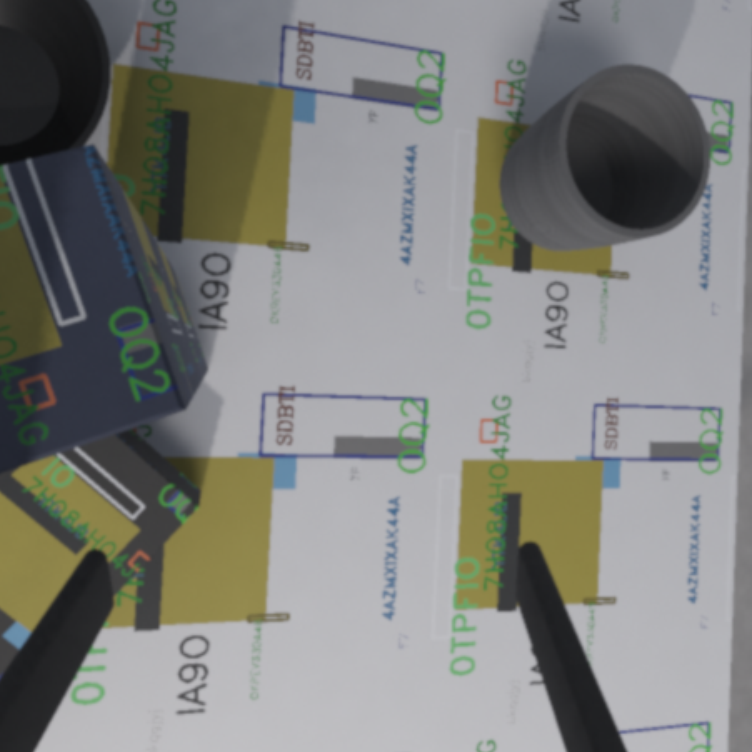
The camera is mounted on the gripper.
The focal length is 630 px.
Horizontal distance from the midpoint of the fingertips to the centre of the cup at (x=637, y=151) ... 7.8 inches
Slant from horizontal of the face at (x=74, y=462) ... 0°
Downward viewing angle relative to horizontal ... 76°
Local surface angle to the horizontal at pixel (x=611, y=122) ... 86°
